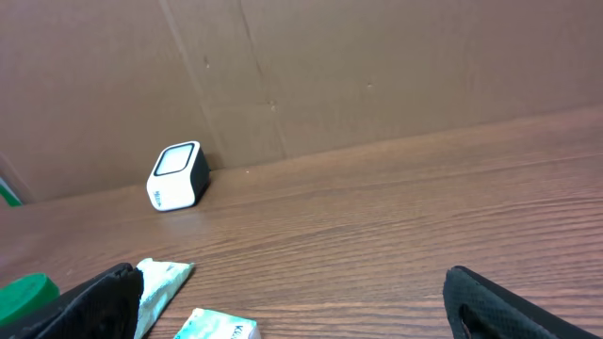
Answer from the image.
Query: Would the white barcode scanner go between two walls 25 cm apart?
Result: yes
